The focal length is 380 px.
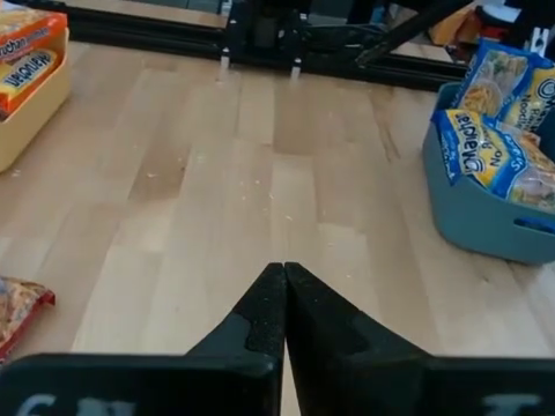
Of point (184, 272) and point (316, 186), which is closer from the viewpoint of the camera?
point (184, 272)

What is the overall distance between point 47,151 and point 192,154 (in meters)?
0.151

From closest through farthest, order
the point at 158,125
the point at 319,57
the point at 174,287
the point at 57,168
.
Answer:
the point at 174,287
the point at 57,168
the point at 158,125
the point at 319,57

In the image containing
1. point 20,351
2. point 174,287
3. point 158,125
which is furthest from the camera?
point 158,125

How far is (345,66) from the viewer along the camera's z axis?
1.885 feet

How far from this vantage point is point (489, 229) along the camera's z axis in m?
0.352

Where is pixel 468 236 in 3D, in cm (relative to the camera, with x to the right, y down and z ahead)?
(17.9, 2.7, 36.7)

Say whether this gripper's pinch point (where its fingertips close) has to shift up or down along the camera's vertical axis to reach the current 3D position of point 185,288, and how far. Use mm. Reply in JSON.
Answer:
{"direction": "down", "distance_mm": 45}

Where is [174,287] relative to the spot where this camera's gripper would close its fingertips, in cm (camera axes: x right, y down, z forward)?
(-8.5, 4.4, 18.8)

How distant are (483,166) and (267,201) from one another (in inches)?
7.94

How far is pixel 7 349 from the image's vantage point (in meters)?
0.229

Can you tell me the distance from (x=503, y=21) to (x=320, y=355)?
3078 mm

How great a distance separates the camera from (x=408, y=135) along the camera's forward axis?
0.510 metres

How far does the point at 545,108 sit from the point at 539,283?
189mm

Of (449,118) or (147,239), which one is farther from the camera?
(449,118)

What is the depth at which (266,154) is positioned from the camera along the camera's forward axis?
17.06 inches

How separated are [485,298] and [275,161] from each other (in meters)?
0.245

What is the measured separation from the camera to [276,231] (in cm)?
35.7

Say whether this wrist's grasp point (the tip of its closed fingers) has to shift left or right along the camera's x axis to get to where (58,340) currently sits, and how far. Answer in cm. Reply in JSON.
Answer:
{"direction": "left", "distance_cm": 15.7}

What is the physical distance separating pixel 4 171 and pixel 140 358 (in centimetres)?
40.6

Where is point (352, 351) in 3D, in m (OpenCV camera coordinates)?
(0.012, 0.023, 0.060)

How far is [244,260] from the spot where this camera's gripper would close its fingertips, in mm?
222

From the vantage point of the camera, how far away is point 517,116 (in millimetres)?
430

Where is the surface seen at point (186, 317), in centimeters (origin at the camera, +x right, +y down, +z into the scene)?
(-7.0, 8.4, 28.3)

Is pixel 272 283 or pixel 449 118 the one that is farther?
pixel 449 118

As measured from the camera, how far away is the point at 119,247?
312mm

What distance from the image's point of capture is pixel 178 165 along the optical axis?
1.293 ft
